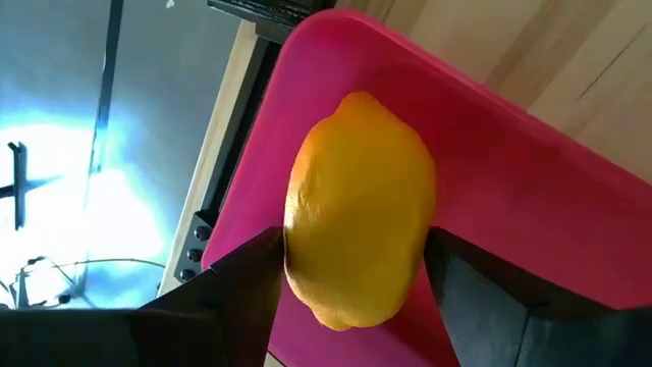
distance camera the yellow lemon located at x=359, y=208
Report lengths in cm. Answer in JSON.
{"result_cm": 8.9}
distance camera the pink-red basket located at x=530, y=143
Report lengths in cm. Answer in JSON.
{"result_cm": 11.3}
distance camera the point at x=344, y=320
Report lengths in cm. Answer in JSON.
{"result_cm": 9.6}
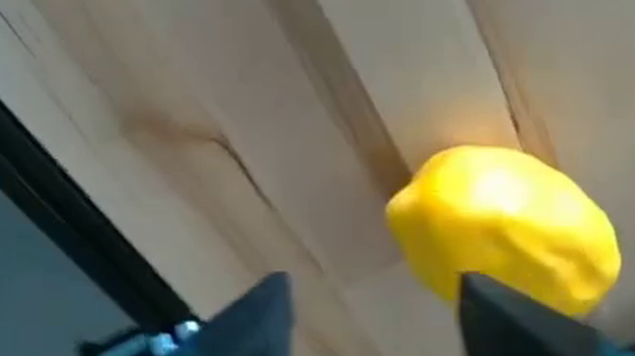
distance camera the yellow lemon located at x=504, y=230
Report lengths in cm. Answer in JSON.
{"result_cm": 13.9}
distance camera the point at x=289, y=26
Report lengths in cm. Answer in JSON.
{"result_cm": 15.0}
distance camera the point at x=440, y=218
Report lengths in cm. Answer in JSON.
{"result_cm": 13.9}
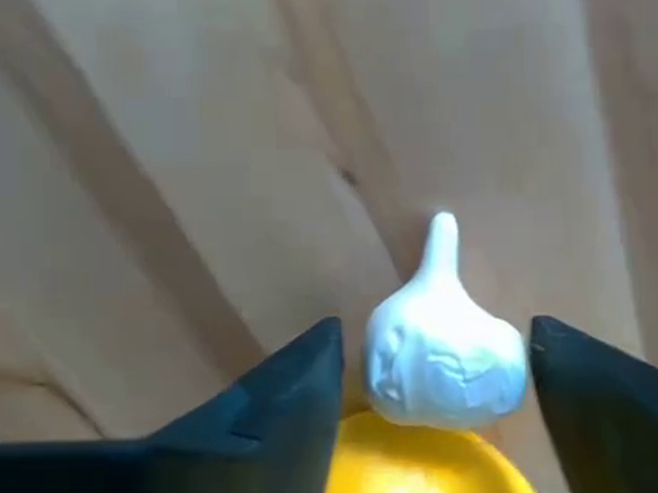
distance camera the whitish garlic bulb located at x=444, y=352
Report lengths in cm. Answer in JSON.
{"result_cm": 8.5}
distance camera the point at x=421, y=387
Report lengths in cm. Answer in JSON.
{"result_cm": 8.6}
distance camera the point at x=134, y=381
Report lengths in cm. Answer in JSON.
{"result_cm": 12.4}
